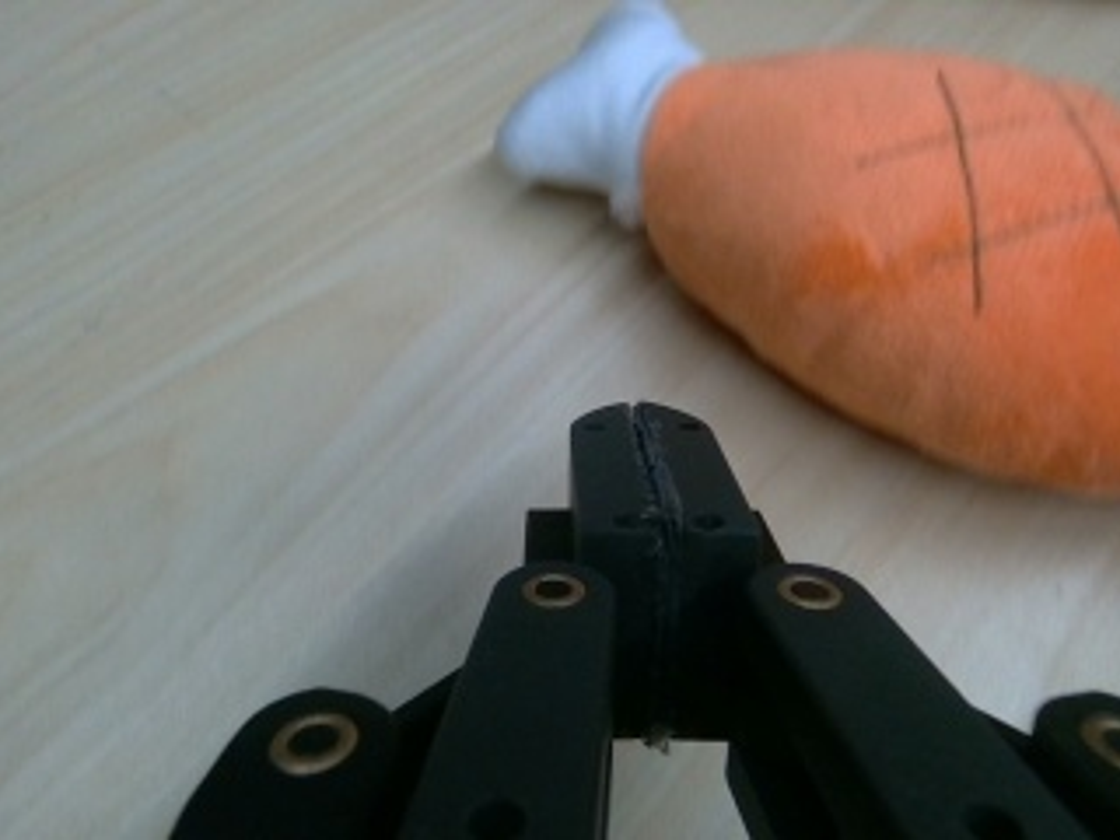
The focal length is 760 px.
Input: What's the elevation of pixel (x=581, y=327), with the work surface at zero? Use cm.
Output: It's 0.0 cm up.
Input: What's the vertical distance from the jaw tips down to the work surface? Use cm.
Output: The tips are 3.2 cm up.
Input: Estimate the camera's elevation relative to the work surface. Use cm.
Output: It's 13.6 cm up.
